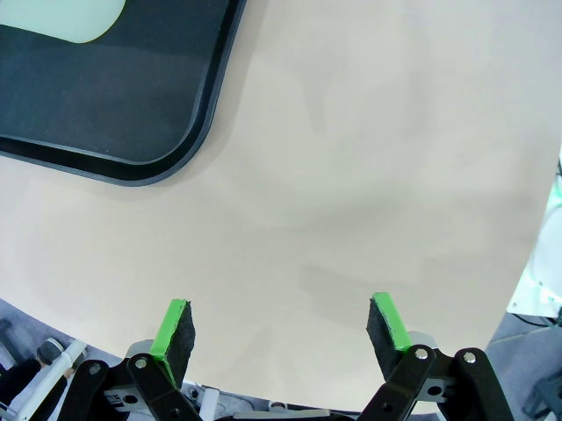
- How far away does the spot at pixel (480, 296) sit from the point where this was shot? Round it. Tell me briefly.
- Around 24 centimetres.
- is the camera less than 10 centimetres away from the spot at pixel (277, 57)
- No.
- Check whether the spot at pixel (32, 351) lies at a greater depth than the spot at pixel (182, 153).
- Yes.
